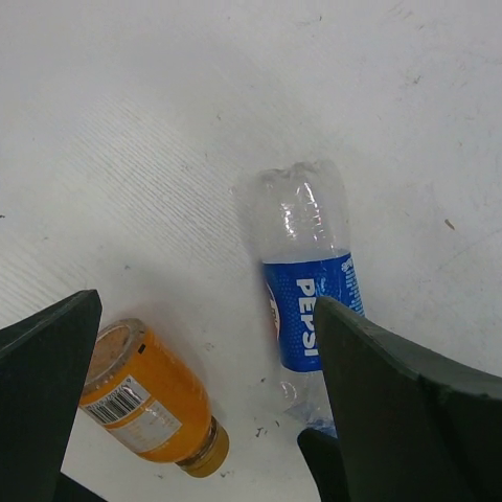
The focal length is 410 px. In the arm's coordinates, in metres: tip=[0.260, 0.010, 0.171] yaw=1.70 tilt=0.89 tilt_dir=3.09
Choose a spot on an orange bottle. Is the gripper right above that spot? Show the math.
Orange bottle: pixel (149, 402)
Going straight down, the gripper lands at: (166, 274)
Gap right in the image ≈ -0.015 m
Gap up in the image ≈ -0.070 m
Image right, in the arm's axes = (cos(yaw), sin(yaw)) = (cos(1.70), sin(1.70)) = (-0.129, 0.992)
Image up, in the arm's axes = (-sin(yaw), cos(yaw)) = (-0.992, -0.129)
Move = gap right * image right + gap up * image up = -0.015 * (-0.129, 0.992) + (-0.070) * (-0.992, -0.129) = (0.071, -0.006) m
New position = tip + move = (0.260, 0.010) + (0.071, -0.006) = (0.331, 0.004) m
Length of the move = sqrt(0.071^2 + (-0.006)^2) = 0.071 m
Lined up (within 0.02 m)? 0.071 >= 0.02, so no
